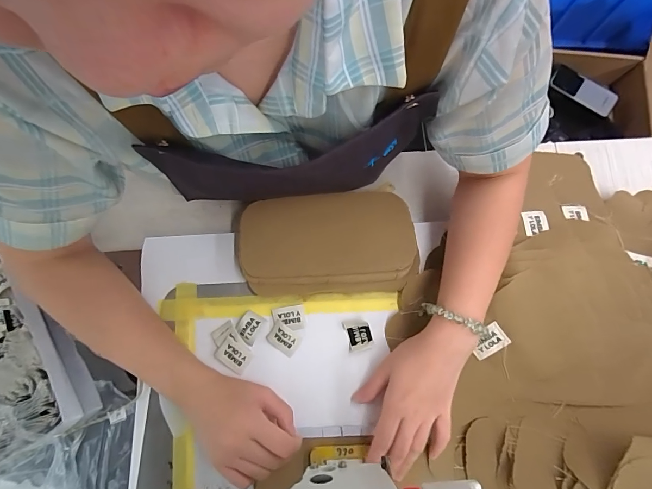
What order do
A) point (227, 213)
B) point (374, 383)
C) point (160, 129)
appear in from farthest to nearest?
point (227, 213) → point (374, 383) → point (160, 129)

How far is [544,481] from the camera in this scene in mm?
329

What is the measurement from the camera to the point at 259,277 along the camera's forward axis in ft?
1.315

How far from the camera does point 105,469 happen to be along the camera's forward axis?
1.373 feet

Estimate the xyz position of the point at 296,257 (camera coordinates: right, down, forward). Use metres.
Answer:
(-0.033, 0.015, 0.408)

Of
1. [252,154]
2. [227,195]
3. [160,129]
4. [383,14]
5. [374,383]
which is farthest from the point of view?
[227,195]

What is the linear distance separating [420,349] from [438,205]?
0.611ft

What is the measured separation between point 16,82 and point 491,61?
0.974ft

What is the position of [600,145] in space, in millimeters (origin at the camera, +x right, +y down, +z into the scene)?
(362, -131, 471)

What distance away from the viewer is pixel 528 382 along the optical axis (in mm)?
372

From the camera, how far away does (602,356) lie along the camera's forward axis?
36.0 centimetres

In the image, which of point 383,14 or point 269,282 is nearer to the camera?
point 383,14

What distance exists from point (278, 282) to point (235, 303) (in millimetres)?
61

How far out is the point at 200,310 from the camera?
41.7cm

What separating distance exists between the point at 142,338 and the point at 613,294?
496 millimetres

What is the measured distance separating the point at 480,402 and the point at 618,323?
164 mm

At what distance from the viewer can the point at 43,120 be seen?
23.6 cm

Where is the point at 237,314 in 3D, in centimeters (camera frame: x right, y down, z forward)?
(-10.3, 8.2, 41.4)

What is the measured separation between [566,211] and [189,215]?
1.565ft

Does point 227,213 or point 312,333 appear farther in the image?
point 227,213

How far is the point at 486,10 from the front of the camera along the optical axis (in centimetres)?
20.7

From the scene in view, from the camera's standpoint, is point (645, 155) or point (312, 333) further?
point (645, 155)

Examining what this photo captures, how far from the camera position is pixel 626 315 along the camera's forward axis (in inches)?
14.73
